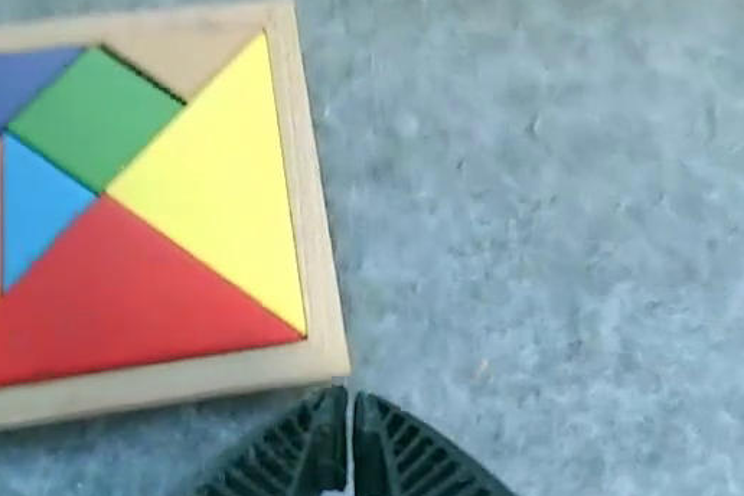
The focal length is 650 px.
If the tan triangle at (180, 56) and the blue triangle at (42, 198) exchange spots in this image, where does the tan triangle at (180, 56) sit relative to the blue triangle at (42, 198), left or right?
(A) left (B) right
(A)

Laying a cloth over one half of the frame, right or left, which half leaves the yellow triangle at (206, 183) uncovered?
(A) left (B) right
(B)

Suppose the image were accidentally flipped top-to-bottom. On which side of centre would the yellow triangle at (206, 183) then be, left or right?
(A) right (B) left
(B)

